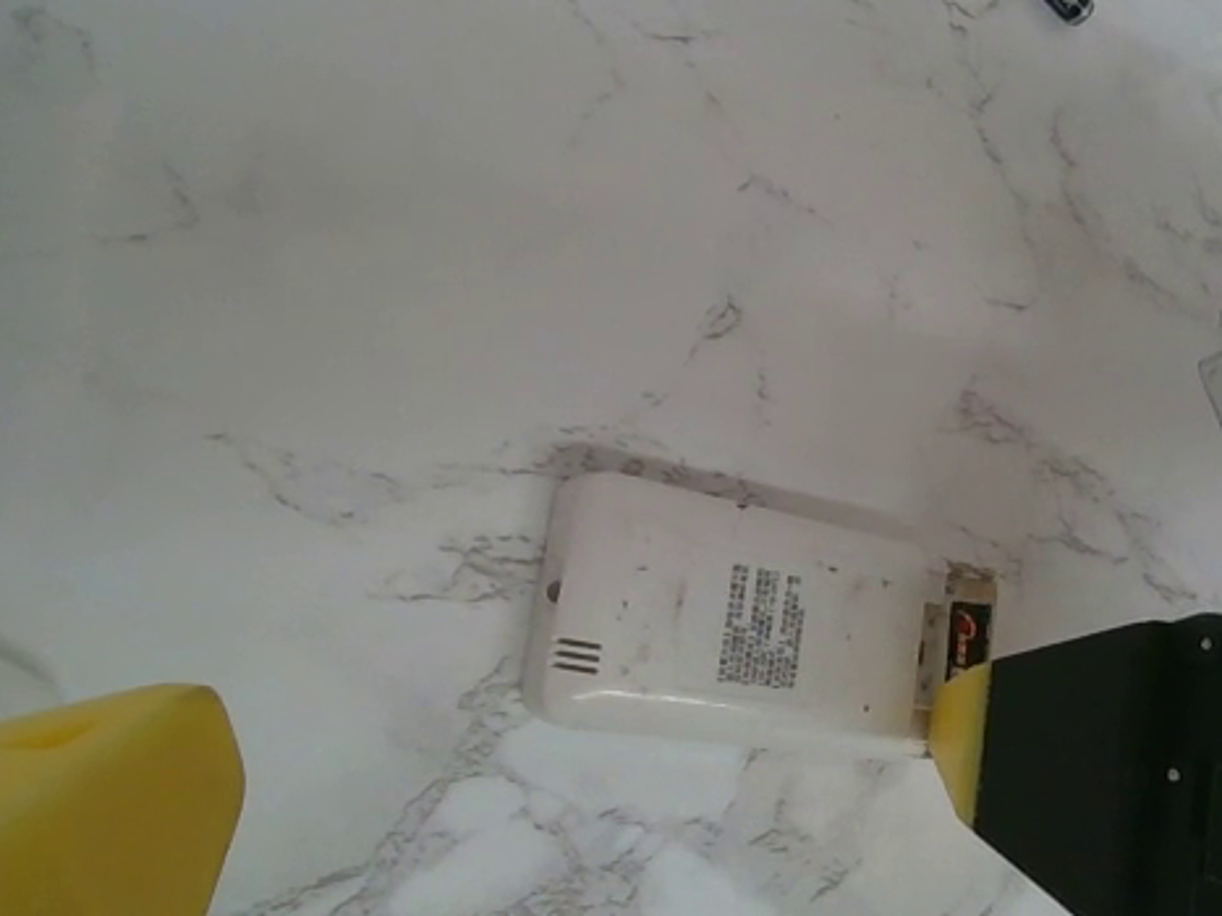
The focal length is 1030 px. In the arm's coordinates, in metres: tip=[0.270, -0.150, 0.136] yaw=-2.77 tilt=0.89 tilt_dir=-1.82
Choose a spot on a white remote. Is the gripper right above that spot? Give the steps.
White remote: at (733, 618)
Spot straight below the gripper: (374, 668)
Error right in the picture ≈ 0.070 m
Error up in the picture ≈ 0.010 m
Picture right, in the arm's axes = (cos(yaw), sin(yaw)) = (cos(-2.77), sin(-2.77)) = (-0.932, -0.363)
Picture up, in the arm's axes = (-sin(yaw), cos(yaw)) = (0.363, -0.932)
Move = error right × picture right + error up × picture up = 0.070 × (-0.932, -0.363) + 0.010 × (0.363, -0.932) = (-0.062, -0.035) m
New position = tip + move = (0.270, -0.150) + (-0.062, -0.035) = (0.208, -0.185) m
Distance to move = √((-0.062)² + (-0.035)²) = 0.071 m
Lined up (within 0.02 m)? 0.071 ≥ 0.02, so no
